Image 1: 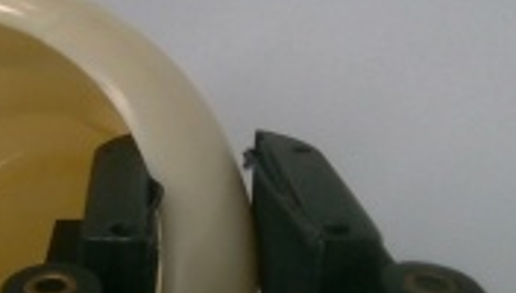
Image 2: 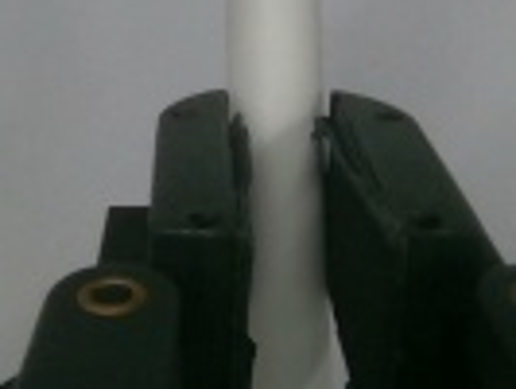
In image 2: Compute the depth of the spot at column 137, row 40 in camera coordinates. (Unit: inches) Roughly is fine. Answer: 7
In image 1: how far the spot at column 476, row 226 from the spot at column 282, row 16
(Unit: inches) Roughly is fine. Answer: 3
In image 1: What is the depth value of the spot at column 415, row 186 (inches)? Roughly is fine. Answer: 8
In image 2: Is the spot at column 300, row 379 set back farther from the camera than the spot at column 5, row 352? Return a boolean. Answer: False
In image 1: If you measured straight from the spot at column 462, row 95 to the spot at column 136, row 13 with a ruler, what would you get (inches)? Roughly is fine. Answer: 4
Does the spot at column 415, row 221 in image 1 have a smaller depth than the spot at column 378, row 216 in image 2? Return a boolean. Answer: False
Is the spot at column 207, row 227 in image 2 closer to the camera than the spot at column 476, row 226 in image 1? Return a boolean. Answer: True
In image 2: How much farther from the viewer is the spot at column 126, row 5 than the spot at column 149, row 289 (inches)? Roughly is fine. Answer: 5
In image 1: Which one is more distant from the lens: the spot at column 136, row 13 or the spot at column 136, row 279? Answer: spot at column 136, row 13
